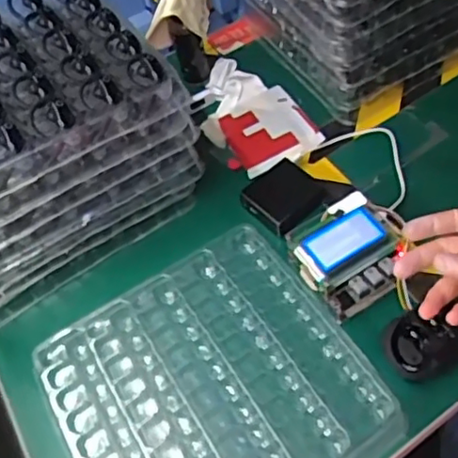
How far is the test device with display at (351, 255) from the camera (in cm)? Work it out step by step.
Opposite edges: (309, 287), (395, 224)
Physical size ≈ 11.1 cm
Size in the image = √((395 - 309)² + (287 - 224)²) = 107 px
Focal length ≈ 640 px
Depth = focal length · physical size / size in the image = 640 · 11.1 / 107 = 66.4 cm
